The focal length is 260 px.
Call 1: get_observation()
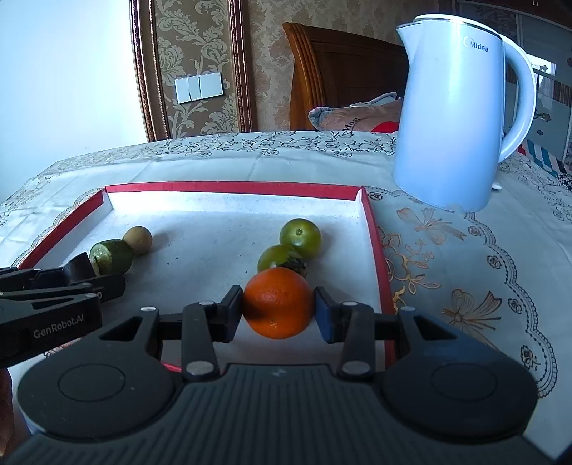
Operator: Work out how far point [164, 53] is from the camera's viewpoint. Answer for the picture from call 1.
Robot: 69.2 cm
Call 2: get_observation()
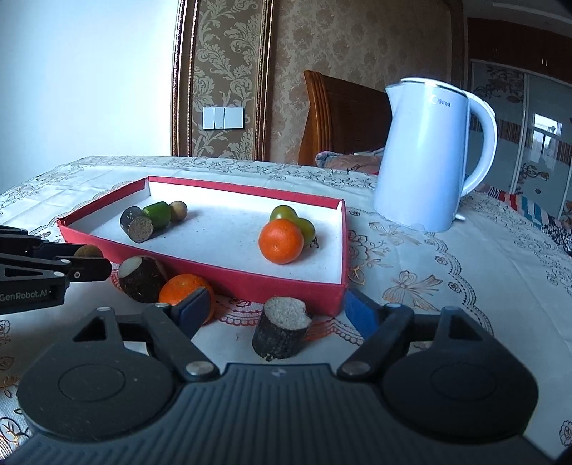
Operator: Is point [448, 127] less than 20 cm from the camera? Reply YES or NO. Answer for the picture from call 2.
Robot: NO
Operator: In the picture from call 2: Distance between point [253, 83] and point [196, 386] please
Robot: 115.2 cm
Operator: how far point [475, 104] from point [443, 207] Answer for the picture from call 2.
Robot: 18.2 cm
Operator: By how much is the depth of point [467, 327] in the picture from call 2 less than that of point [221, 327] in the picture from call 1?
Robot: 3.1 cm
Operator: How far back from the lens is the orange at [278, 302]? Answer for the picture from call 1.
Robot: 12.2 cm
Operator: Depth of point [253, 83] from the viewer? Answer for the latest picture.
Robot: 100.5 cm
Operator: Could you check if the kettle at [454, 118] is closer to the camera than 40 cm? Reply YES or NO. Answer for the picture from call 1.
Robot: YES
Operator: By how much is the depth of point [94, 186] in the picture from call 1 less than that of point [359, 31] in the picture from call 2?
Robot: 84.1 cm
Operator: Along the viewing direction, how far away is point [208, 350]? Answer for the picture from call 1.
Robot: 6.5 cm
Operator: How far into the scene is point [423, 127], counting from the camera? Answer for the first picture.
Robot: 26.0 cm
